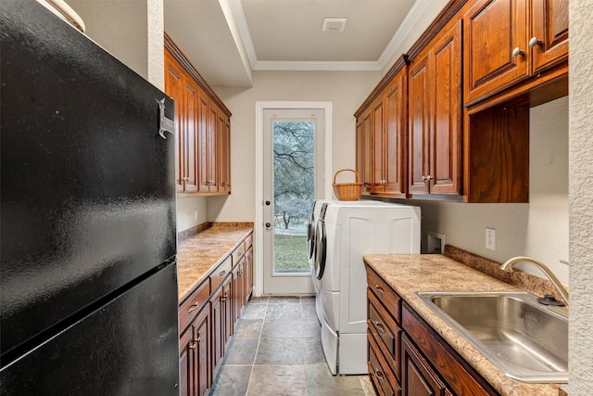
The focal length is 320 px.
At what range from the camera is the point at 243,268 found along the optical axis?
10.3ft

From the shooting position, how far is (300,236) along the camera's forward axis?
3895 mm

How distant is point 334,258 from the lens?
7.30 ft

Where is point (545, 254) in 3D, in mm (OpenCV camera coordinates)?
(1115, 253, 1414)

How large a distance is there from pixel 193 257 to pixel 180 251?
252 millimetres

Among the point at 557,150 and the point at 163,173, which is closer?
the point at 163,173

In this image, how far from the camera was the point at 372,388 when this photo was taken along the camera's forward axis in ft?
6.87

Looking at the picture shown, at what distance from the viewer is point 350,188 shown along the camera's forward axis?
124 inches

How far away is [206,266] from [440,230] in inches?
68.0

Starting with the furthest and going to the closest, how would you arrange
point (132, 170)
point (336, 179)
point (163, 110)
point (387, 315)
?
1. point (336, 179)
2. point (387, 315)
3. point (163, 110)
4. point (132, 170)

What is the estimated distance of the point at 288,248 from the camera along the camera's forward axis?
3916 millimetres

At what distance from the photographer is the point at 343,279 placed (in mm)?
2229

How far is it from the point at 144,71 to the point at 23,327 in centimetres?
88

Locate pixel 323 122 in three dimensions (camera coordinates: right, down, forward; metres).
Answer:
(0.33, -0.91, 3.84)

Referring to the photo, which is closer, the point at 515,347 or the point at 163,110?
the point at 163,110

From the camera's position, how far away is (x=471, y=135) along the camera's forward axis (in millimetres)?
1466

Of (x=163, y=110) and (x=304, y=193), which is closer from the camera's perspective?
(x=163, y=110)

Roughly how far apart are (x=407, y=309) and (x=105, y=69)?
1.41 meters

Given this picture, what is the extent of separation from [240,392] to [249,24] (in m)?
3.01

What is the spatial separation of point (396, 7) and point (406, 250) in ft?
6.70

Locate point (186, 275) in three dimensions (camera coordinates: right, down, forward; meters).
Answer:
(-0.57, 0.40, 1.64)

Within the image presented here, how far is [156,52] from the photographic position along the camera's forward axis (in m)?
1.10

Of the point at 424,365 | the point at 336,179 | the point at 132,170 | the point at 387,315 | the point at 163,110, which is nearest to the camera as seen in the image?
the point at 132,170
